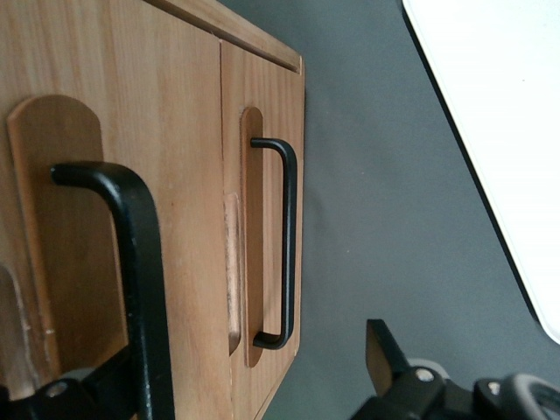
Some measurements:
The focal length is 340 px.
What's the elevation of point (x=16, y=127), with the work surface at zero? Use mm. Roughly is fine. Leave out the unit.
291

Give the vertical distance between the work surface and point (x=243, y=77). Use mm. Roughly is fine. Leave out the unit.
135

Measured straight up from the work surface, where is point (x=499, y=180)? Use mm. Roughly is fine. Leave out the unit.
0

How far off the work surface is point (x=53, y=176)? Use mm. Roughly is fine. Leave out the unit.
284

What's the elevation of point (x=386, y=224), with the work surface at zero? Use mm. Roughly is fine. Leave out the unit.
0

